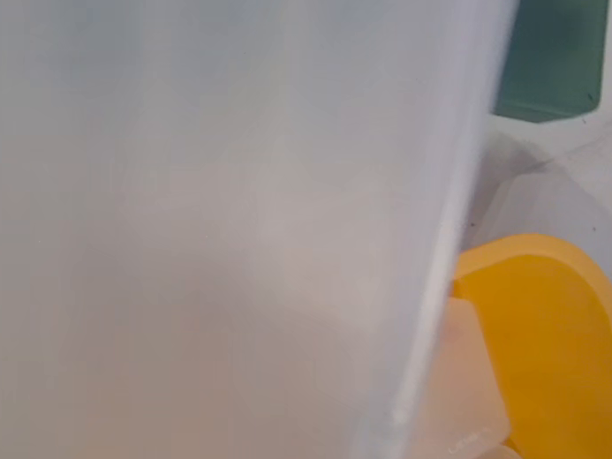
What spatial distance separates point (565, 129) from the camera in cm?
39.1

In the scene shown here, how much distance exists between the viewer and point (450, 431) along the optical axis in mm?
305

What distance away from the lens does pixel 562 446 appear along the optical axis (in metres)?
0.320

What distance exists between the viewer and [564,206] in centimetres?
34.9

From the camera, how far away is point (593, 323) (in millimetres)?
292

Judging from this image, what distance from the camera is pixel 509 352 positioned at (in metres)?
0.322

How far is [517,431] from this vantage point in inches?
13.11

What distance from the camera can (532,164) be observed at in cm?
37.7
